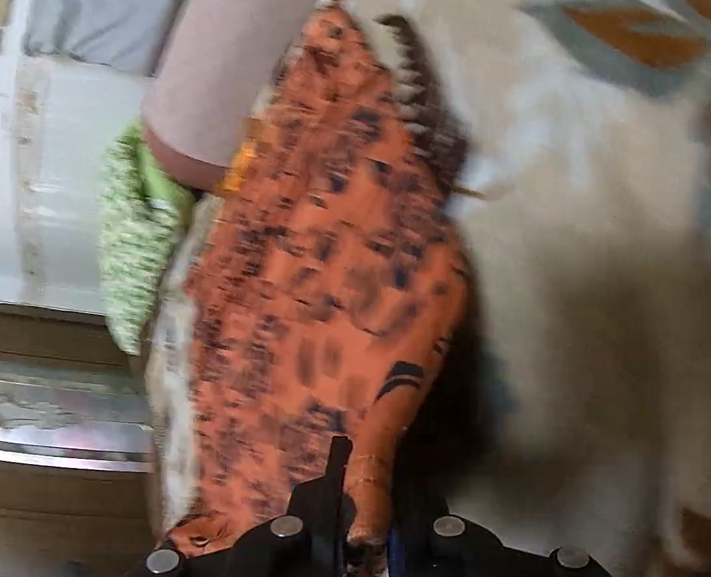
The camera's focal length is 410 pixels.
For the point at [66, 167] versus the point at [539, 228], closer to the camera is the point at [539, 228].
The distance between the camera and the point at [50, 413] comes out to one hundred four centimetres.
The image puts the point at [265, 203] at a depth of forty-two centimetres.
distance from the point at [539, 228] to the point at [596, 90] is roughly six centimetres
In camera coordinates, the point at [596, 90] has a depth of eleven centimetres.
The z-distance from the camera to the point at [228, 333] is forty-five centimetres.
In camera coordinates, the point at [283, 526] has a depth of seven centimetres.
